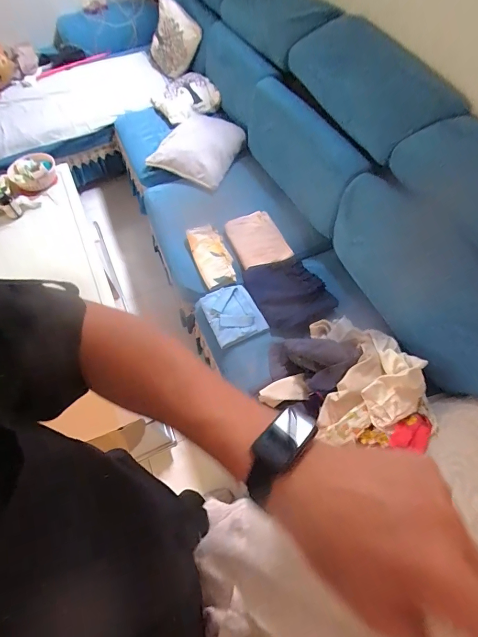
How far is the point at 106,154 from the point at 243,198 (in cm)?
107.4

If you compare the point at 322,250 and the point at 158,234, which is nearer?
the point at 322,250

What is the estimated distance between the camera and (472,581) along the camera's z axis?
15.8cm

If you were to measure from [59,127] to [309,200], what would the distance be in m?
1.558

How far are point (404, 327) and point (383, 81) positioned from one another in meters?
0.875

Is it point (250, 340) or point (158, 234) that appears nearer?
point (250, 340)

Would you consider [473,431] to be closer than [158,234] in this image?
Yes

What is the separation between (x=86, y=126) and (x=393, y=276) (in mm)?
1918

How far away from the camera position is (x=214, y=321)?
1.289 meters

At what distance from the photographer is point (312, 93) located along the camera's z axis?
4.925 feet

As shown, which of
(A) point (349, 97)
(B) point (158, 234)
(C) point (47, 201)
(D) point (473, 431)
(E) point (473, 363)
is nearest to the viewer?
(D) point (473, 431)

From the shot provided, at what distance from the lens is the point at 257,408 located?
284 millimetres

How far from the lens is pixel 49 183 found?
1.626 metres

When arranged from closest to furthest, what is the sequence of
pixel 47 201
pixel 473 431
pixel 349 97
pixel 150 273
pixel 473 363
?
pixel 473 431, pixel 473 363, pixel 349 97, pixel 47 201, pixel 150 273

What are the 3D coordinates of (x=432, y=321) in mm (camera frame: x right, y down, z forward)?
(668, 8, 1234)

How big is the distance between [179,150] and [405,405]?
147.4cm

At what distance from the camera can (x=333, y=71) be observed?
4.609 feet

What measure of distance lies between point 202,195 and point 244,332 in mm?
916

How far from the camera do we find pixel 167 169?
5.821 feet

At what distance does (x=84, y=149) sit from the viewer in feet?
7.096

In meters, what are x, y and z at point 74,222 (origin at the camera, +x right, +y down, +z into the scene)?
(-0.813, -0.479, 1.727)

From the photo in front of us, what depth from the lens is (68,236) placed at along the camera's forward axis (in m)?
1.735

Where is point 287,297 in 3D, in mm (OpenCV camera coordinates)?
(183, -81, 1336)
